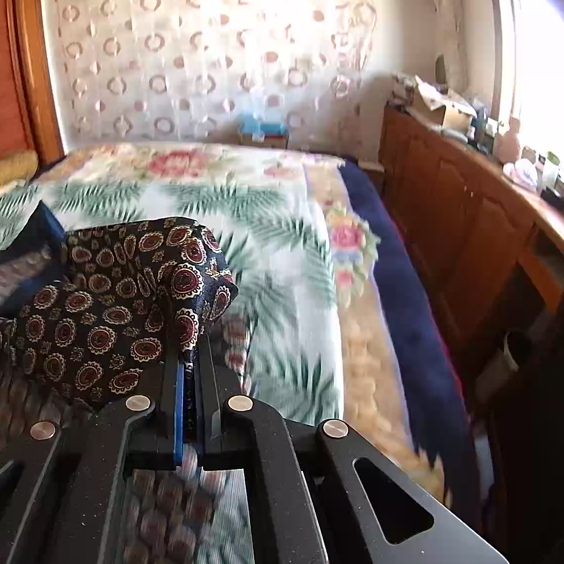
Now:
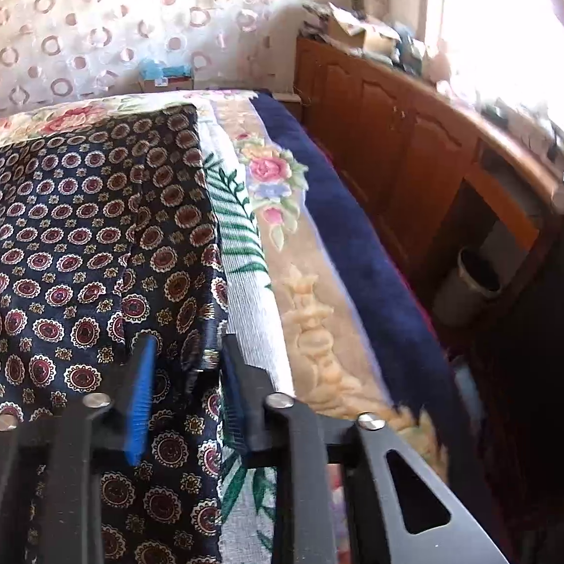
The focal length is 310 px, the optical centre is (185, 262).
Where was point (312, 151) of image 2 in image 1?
[386, 224]
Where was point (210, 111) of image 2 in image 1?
[302, 174]
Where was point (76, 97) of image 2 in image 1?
[177, 137]
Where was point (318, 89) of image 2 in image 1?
[399, 161]
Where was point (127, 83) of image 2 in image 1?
[226, 132]
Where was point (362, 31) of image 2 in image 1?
[442, 106]
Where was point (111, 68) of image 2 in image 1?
[212, 115]
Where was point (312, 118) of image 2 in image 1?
[392, 190]
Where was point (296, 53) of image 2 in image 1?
[383, 123]
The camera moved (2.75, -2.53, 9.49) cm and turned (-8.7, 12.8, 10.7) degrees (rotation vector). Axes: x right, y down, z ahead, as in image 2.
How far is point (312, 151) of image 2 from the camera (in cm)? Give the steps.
Match in image 1: (386, 224)
Lens distortion: too large to triangulate
Depth ~ 78.5 cm
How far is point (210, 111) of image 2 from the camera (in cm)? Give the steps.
Match in image 1: (302, 174)
Lens distortion: too large to triangulate
Depth ~ 101.2 cm
